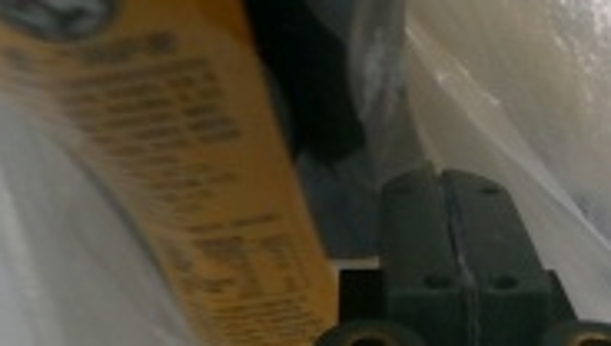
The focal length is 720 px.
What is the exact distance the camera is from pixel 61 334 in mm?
175

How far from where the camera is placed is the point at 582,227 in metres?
0.166

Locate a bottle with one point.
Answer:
[121,4]

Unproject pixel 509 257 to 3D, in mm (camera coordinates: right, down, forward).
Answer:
(25, 10, 85)

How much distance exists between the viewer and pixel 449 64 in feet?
0.596

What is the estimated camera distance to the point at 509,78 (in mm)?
179

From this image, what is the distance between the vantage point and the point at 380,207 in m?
0.101

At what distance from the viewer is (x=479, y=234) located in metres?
0.091

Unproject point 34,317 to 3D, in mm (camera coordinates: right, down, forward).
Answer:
(-64, 35, 178)

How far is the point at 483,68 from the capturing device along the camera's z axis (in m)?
0.180

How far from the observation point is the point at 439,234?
91 mm
